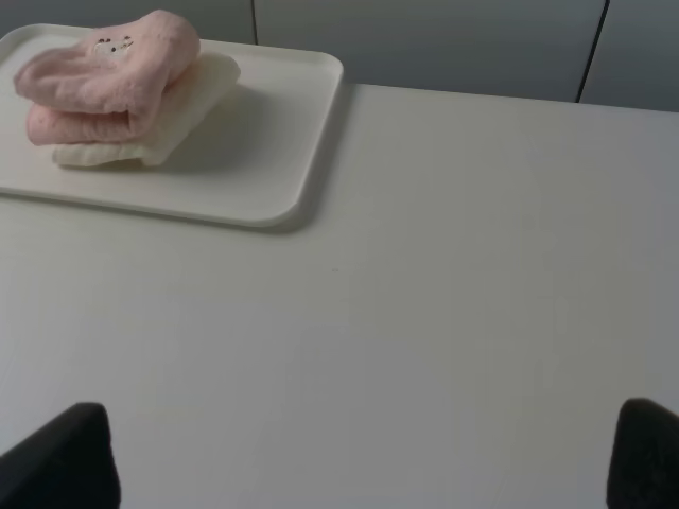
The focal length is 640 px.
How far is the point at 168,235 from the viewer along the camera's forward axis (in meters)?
0.496

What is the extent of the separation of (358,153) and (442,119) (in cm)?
9.2

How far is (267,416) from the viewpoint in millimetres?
394

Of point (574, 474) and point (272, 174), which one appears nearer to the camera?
point (574, 474)

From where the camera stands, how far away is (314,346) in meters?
0.428

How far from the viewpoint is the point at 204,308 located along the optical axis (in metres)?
0.450

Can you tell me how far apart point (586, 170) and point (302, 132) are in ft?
0.811

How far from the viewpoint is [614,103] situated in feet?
2.217

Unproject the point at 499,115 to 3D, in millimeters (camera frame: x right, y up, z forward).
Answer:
(149, 134, 594)

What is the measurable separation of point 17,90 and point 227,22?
0.906 ft

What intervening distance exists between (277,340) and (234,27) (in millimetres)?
417

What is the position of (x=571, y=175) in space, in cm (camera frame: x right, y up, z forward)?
(19.5, 7.1, 54.0)

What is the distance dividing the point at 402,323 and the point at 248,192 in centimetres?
17.8

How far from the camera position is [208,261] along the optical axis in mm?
478

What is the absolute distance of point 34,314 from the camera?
447mm

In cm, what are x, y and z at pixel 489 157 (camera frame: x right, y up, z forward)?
(13.1, 8.9, 55.5)

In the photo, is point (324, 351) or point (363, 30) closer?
point (324, 351)

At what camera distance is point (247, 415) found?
1.296ft

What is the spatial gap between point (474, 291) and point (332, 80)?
11.04 inches

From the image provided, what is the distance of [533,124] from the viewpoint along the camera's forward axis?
0.584m
